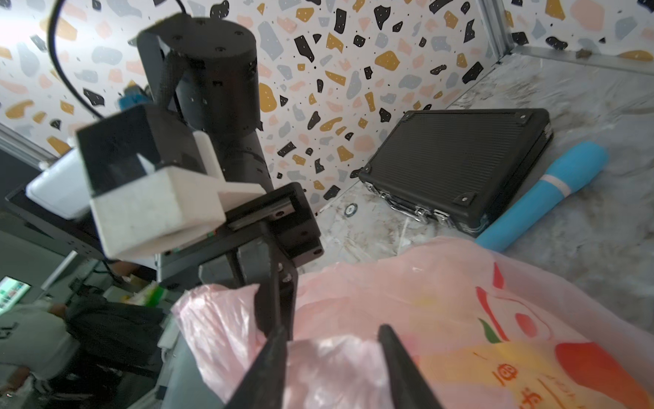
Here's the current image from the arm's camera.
* **distance camera to the point at column 328, row 45:** 58.4cm
* **measured depth of the point at column 358, row 156:** 74.3cm
* **the point at column 427, row 134 depth estimate:** 50.4cm
* **the point at column 489, row 86 vs the point at column 103, row 186 farther:** the point at column 489, row 86
